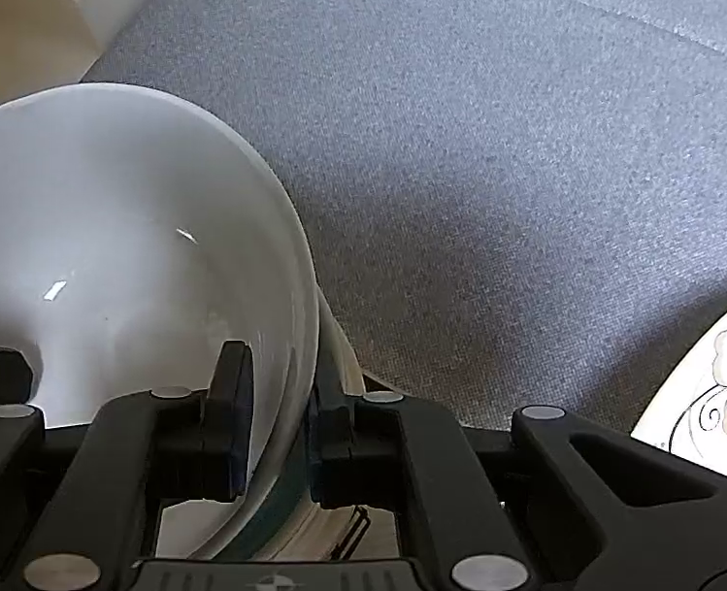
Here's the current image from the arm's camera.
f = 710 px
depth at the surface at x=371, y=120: 11.6 inches
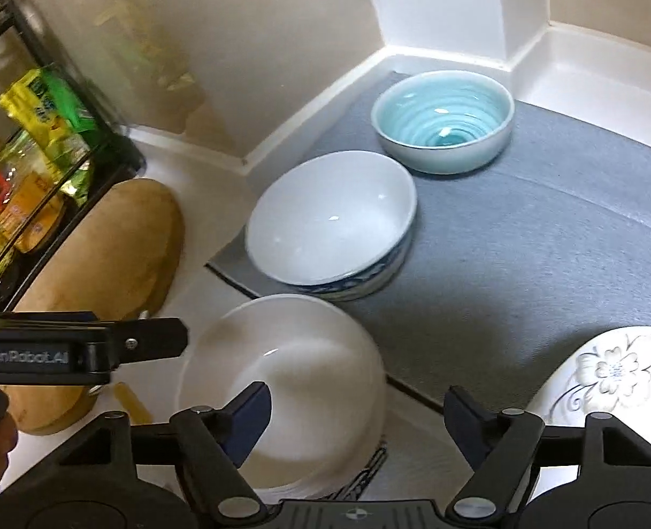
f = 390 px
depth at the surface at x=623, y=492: 1.8 inches
